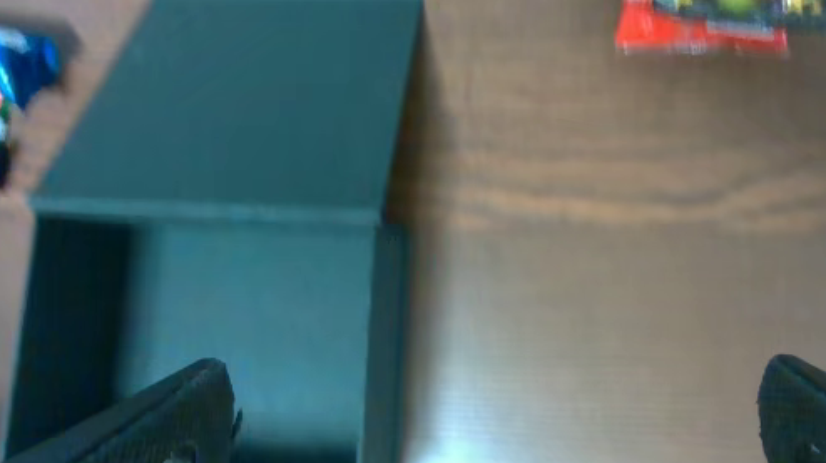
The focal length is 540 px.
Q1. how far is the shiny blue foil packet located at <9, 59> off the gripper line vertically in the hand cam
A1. 1.0 cm up

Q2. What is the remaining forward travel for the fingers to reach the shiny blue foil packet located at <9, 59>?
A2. 28.4 cm

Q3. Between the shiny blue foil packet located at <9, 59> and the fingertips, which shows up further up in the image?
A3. the shiny blue foil packet located at <9, 59>

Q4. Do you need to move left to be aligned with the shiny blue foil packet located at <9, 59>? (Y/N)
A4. Y

